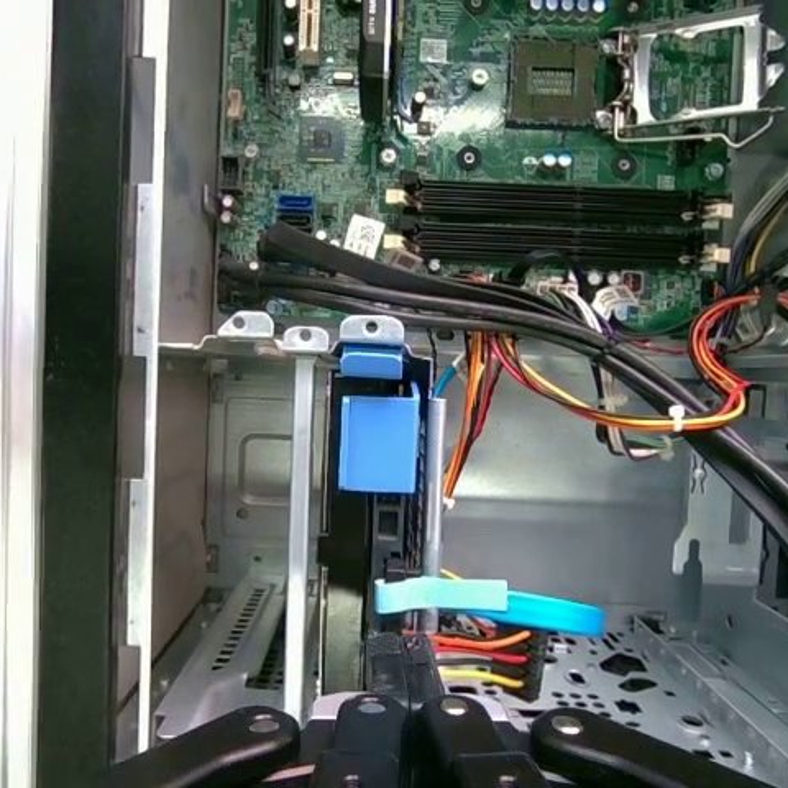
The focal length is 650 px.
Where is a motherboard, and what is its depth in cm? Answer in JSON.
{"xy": [439, 123], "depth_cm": 31.4}
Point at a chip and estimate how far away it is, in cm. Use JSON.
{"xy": [552, 73], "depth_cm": 31.1}
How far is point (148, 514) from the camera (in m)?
0.171
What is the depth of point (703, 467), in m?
0.277
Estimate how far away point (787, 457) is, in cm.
32.7
